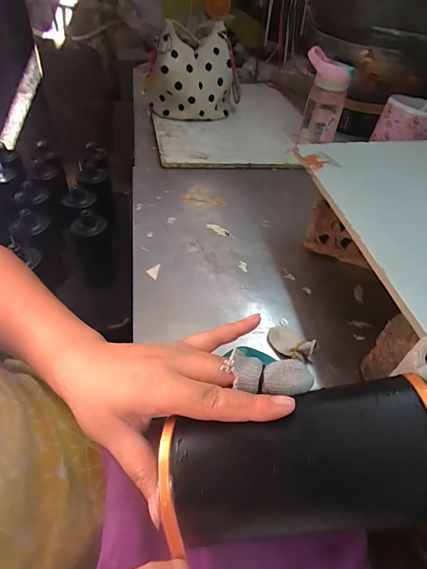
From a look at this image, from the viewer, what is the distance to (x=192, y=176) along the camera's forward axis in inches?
25.17

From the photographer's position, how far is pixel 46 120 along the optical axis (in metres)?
1.599

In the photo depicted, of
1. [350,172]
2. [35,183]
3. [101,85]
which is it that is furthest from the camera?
[101,85]

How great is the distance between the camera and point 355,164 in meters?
0.465

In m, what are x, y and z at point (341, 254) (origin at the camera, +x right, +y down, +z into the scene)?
(0.182, -0.043, 0.507)

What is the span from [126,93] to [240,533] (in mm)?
1513

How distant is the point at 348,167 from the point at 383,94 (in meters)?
0.402

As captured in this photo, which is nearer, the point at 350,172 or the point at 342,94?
the point at 350,172

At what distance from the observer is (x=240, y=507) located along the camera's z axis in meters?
0.216

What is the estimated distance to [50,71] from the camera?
1569 mm

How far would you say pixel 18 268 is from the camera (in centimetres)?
37.5

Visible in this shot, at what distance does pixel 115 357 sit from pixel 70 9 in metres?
2.073

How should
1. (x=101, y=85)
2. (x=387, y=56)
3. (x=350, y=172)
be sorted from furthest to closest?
1. (x=101, y=85)
2. (x=387, y=56)
3. (x=350, y=172)

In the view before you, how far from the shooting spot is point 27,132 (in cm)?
160.2

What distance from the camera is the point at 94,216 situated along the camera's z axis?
0.786m

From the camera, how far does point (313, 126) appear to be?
0.722 m

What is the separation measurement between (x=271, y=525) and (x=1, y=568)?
0.748ft

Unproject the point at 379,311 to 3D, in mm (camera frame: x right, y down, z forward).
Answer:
(207, 33, 446)

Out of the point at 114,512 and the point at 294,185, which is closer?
the point at 114,512

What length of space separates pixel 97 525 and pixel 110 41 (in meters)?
1.608

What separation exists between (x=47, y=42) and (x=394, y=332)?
70.38 inches

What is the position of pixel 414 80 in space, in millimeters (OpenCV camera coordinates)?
(373, -380, 663)

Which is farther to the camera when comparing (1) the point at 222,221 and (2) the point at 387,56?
(2) the point at 387,56
